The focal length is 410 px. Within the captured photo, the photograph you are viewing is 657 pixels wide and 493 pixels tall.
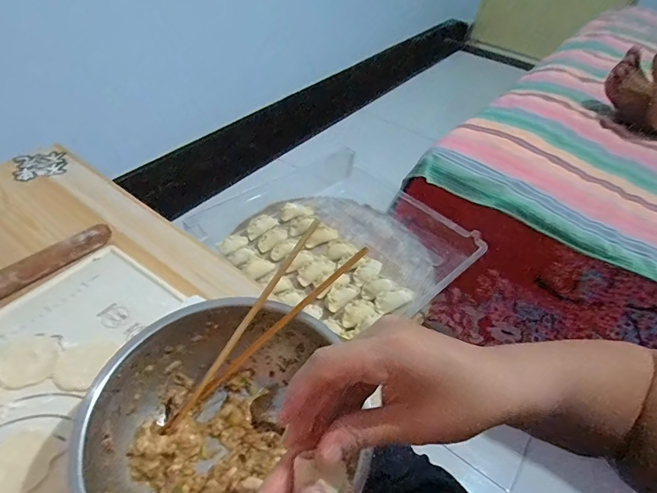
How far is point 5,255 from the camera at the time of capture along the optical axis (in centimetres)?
53.7

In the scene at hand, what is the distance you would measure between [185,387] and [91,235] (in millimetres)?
251

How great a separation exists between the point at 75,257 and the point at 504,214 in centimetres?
72.4

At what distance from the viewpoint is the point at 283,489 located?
225 mm

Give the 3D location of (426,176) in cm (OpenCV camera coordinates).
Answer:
(20.5, -14.7, 86.5)

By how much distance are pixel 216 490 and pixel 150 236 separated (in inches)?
14.30

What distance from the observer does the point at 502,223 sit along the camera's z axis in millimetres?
811

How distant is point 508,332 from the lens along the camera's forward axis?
928mm

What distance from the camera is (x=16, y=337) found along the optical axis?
443mm

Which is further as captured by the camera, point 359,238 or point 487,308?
point 487,308

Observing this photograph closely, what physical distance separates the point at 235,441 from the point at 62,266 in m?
0.320

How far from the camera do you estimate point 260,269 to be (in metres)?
0.654

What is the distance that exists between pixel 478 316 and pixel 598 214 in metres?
0.340

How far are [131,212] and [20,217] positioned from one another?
14.9cm

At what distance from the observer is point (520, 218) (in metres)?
0.791

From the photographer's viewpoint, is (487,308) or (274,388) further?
(487,308)

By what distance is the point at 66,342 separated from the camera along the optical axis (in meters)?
0.447

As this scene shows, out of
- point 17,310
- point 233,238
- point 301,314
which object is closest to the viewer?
point 301,314

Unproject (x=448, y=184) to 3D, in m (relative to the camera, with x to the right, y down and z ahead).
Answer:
(0.249, -0.129, 0.855)

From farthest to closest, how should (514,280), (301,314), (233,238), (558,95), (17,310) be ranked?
1. (558,95)
2. (514,280)
3. (233,238)
4. (17,310)
5. (301,314)

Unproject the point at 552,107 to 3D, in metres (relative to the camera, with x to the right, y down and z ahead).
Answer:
(0.565, -0.350, 1.041)

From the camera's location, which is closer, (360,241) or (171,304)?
(171,304)

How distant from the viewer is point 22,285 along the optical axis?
0.488 meters
